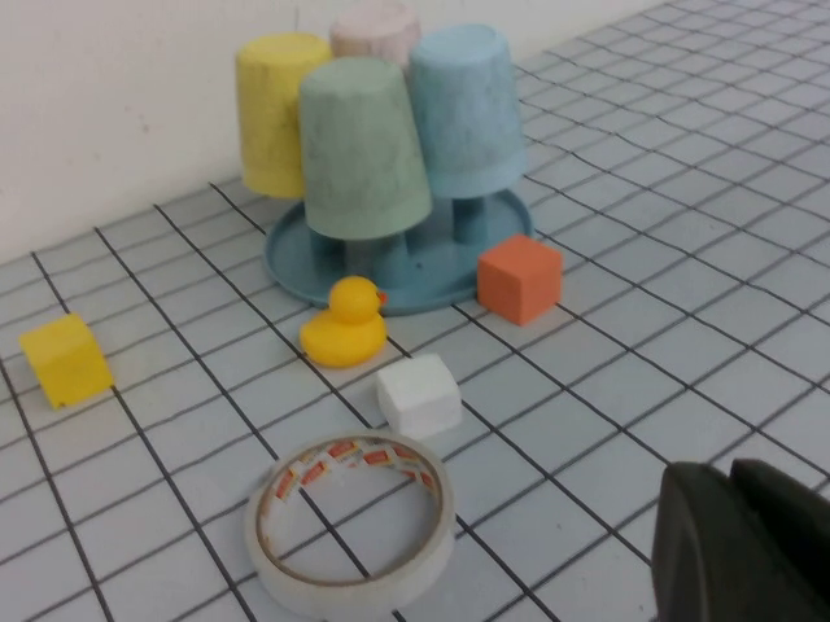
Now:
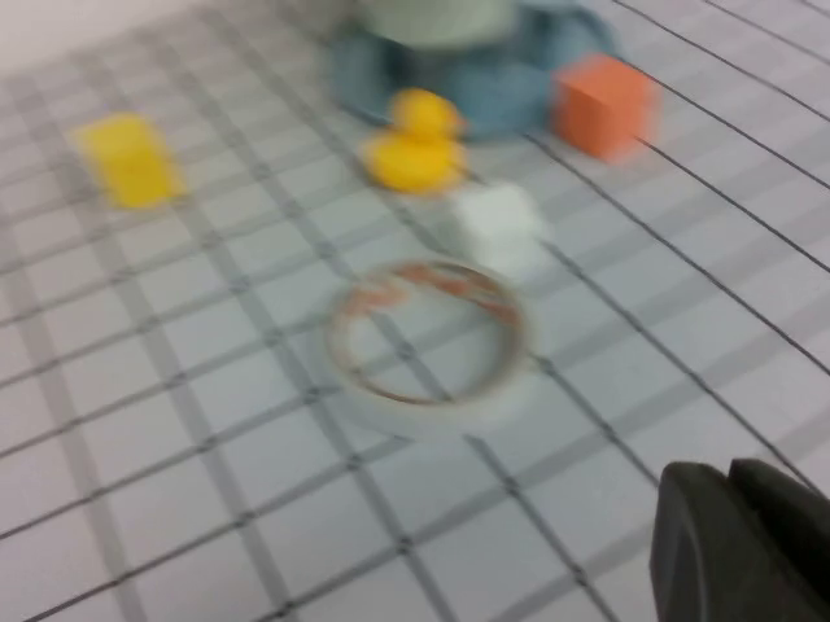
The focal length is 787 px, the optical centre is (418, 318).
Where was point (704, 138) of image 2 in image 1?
[613, 301]
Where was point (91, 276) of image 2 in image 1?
[24, 473]
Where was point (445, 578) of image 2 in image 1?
out of view
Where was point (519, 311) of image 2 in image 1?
[439, 480]
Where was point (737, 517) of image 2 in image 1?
on the gripper
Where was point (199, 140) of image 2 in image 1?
[140, 331]
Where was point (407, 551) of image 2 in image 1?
out of view
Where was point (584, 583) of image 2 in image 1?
out of view
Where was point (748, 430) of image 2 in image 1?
hidden
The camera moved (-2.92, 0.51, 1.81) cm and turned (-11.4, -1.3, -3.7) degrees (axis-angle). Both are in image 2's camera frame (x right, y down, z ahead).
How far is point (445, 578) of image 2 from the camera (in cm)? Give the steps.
In image 1: out of view, so can't triangulate
Depth ≈ 28.0 cm
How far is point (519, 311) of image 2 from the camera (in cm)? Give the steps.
In image 1: (439, 480)
Lens distortion: small
Corrected for the turn = (439, 480) rotated by (11.4, 1.3, 3.7) degrees = (451, 323)
Disparity in x = 451 - 519 = -68 px
Pixels from centre = 451 - 418 = 33 px
Depth = (focal length * move right - pixels from centre * move ahead) / disparity = (787 * (-2.92) - 33 * 1.81) / (-68) = (-2298.04 - 59.73) / (-68) = -2357.77 / (-68) = 34.7 cm
